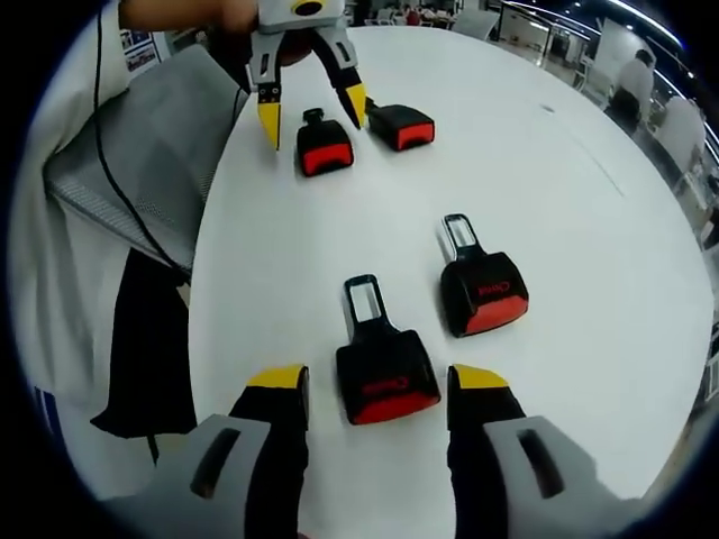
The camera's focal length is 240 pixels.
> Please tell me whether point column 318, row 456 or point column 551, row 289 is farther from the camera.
point column 551, row 289
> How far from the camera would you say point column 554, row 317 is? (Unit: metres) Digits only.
0.139
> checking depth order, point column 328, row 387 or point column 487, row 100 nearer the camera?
point column 328, row 387
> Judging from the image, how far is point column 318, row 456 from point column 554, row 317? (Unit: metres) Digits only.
0.192
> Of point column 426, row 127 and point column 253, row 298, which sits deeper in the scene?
point column 426, row 127
